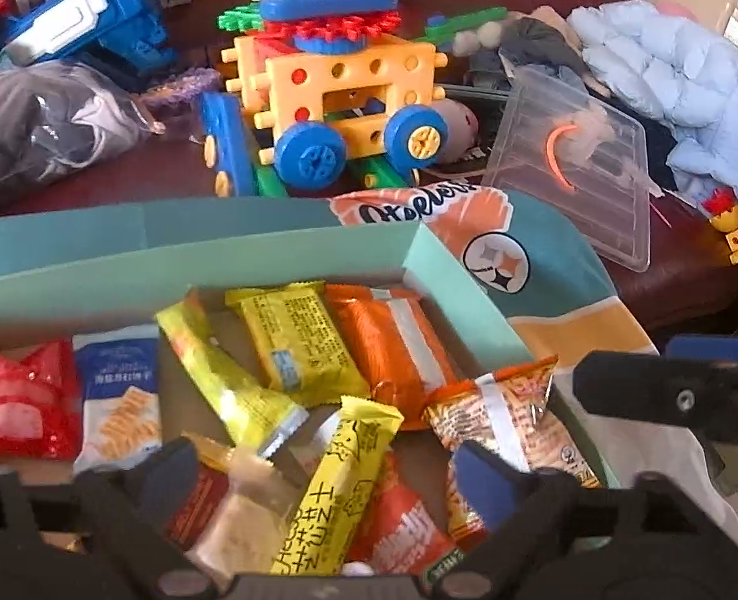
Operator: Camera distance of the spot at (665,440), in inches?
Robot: About 12.3 inches
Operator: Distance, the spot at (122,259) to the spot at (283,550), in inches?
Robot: About 7.0 inches
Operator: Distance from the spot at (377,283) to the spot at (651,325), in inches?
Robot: About 26.0 inches
